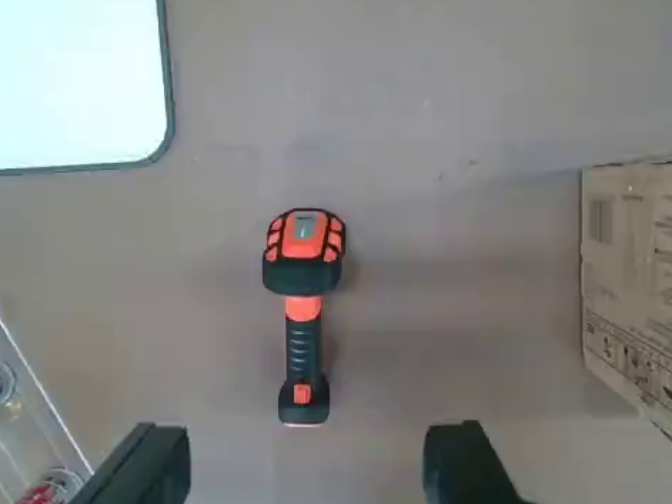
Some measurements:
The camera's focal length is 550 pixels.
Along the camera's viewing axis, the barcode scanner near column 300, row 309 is 485 mm out.
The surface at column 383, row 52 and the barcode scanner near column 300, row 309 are 253 mm apart.
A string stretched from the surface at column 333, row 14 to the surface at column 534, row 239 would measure 288 mm.
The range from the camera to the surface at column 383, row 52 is 522 mm.
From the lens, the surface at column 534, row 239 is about 538 mm away.
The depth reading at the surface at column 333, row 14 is 519 mm.
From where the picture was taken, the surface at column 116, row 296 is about 562 mm away.
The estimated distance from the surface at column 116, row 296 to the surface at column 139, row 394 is 106 mm.
